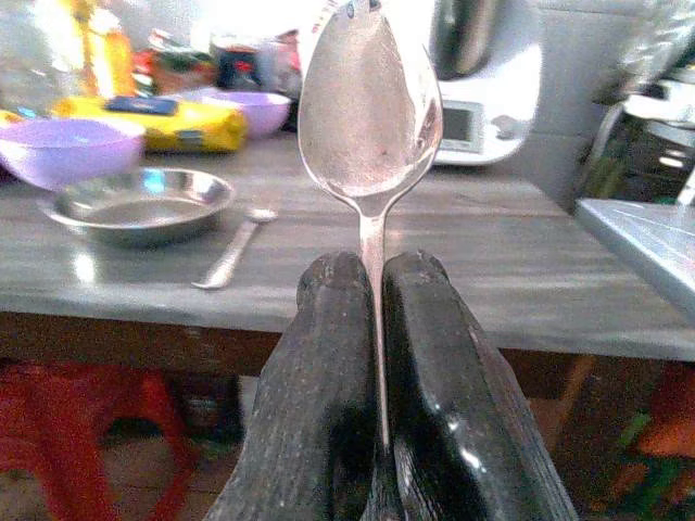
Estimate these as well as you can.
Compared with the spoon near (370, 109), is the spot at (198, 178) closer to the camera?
no
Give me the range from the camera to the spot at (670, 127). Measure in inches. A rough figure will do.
24 inches
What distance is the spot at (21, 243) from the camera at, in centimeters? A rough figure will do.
37 centimeters
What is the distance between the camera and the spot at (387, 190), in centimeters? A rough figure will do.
12 centimeters
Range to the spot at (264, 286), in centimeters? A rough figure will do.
33 centimeters
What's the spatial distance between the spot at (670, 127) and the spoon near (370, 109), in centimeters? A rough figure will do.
69 centimeters
